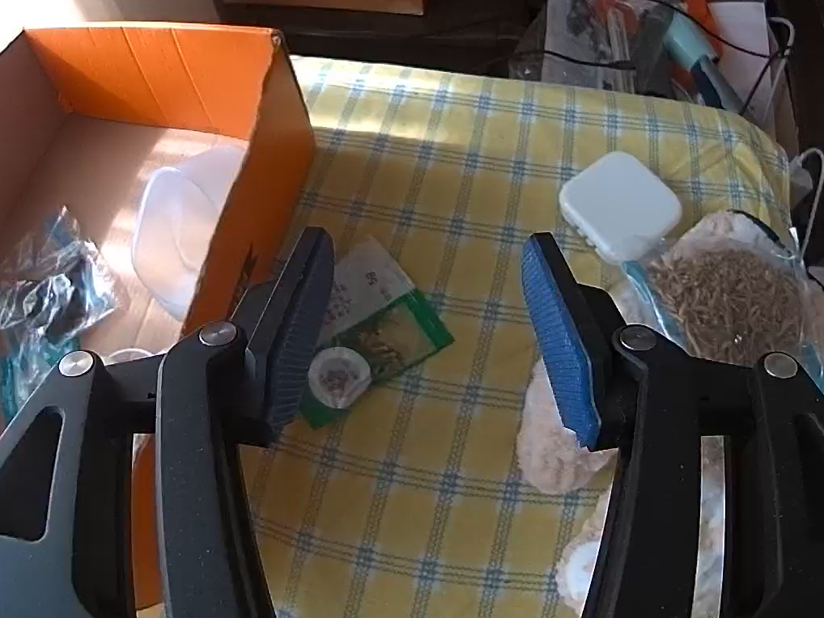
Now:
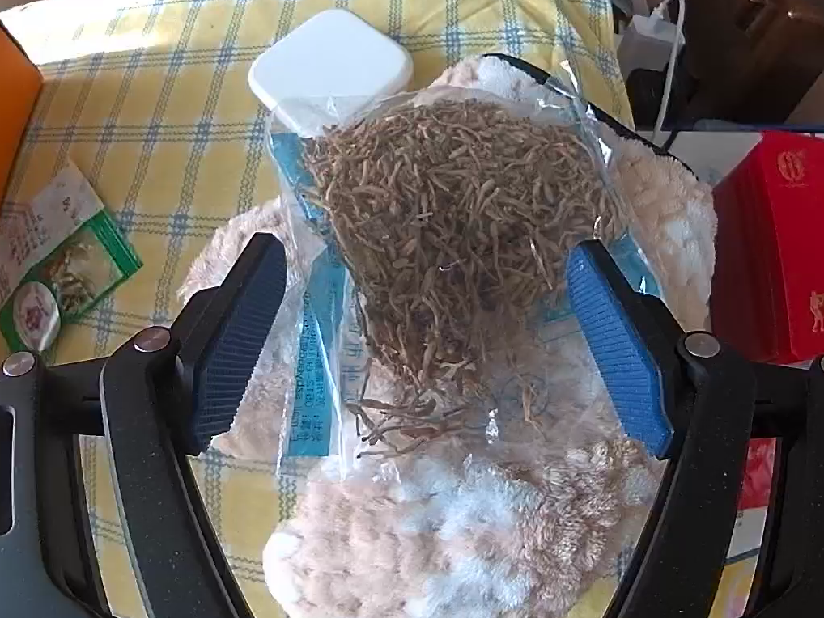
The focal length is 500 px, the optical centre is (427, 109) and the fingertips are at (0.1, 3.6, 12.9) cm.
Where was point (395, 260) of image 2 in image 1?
[717, 353]
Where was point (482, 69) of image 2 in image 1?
[735, 223]
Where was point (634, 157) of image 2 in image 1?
[813, 293]
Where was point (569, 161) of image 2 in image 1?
[789, 295]
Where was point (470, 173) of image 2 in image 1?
[746, 300]
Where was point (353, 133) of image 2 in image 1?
[678, 267]
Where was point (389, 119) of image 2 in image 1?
[704, 260]
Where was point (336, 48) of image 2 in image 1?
[632, 187]
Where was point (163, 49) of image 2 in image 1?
[456, 148]
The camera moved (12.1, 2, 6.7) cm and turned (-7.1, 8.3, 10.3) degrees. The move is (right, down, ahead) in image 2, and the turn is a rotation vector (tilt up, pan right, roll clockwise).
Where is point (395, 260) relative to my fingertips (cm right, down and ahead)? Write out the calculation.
Same point in image 1: (717, 353)
Lens distortion: too large to triangulate
Depth ≈ 12.7 cm
Right of the camera ≈ -0.8 cm
Down from the camera ≈ 4.0 cm
From the fingertips = (right, down, depth) - fingertips = (-0.8, 4.0, 12.7) - (0.1, 3.6, 12.9) = (-0.9, 0.4, -0.2) cm
Is that point where the fingertips would close? yes
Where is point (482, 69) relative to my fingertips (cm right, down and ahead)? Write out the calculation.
Same point in image 1: (735, 223)
Lens distortion: too large to triangulate
Depth ≈ 19.6 cm
Right of the camera = (x - centre x) * depth / focal length = (482 - 427) * 19.6 / 500 = 2.2 cm
Down from the camera = (y - centre y) * depth / focal length = (69 - 109) * 19.6 / 500 = -1.6 cm
From the fingertips = (right, down, depth) - fingertips = (2.2, -1.6, 19.6) - (0.1, 3.6, 12.9) = (2.1, -5.2, 6.7) cm
Is that point where the fingertips would close? no
